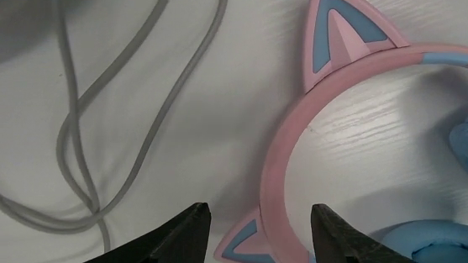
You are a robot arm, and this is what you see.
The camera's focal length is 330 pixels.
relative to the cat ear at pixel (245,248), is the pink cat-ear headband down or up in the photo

Up

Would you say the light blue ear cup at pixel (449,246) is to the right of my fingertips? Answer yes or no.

Yes

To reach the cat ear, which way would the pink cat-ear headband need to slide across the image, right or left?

Left

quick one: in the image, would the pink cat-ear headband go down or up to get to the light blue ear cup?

Down

